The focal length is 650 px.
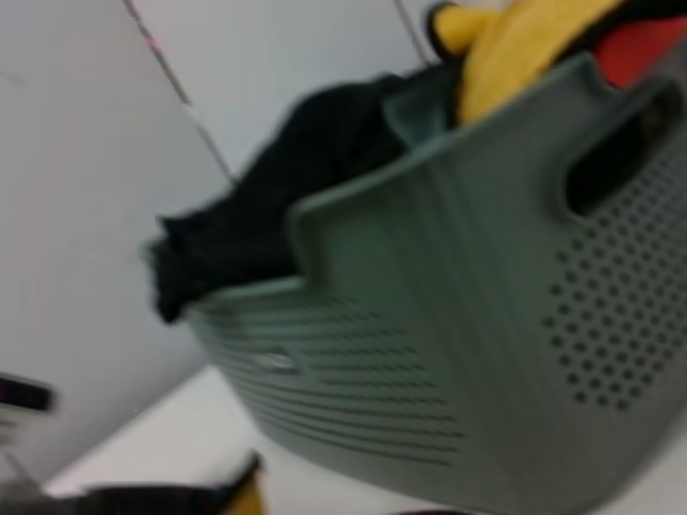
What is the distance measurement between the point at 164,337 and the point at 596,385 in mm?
594

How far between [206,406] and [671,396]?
1.547ft

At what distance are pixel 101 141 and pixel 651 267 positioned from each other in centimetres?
63.9

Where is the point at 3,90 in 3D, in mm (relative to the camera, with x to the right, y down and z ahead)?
(-386, -188, 731)

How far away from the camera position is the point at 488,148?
0.29 m

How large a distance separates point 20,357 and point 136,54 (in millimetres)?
380

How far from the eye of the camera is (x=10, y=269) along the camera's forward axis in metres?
0.74

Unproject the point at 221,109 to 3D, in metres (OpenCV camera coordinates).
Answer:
(-0.156, -0.181, 0.791)

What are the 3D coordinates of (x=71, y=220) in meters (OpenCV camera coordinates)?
(-0.325, -0.045, 0.762)

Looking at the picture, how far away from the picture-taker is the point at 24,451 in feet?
2.45

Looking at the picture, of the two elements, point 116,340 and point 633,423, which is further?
point 116,340

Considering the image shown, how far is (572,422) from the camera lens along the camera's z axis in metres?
0.33

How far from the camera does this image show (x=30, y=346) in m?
0.75

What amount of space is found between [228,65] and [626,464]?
59.9 centimetres

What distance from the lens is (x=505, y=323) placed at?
0.998 ft

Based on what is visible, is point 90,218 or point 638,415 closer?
point 638,415

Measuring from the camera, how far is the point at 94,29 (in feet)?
2.53

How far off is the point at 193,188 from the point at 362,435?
1.656 feet

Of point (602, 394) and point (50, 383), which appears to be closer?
point (602, 394)

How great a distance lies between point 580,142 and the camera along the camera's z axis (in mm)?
316

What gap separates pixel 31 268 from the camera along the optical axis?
74.5 centimetres
